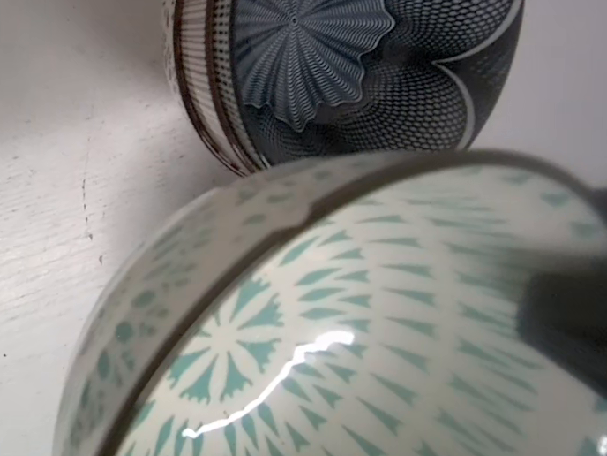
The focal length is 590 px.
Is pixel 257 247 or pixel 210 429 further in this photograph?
pixel 210 429

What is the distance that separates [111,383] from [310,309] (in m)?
0.081

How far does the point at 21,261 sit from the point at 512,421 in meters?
0.179

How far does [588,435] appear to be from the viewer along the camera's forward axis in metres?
0.150

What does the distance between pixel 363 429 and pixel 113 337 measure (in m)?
0.091

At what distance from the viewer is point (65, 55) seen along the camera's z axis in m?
0.222

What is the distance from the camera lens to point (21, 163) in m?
0.223

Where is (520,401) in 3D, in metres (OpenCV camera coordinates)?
(0.041, 0.034, 0.152)

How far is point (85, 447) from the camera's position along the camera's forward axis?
2.96 inches

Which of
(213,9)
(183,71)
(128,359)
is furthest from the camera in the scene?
(183,71)

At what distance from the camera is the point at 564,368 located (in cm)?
13.6

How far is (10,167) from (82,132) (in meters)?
0.034

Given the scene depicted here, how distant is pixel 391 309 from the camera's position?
0.501 feet

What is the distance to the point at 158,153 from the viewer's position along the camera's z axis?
10.32 inches

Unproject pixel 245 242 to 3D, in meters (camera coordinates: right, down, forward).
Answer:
(-0.008, 0.002, 0.084)

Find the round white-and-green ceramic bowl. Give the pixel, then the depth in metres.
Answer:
(340, 429), 0.161 metres

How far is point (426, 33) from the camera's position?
9.59 inches

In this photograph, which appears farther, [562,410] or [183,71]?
[183,71]
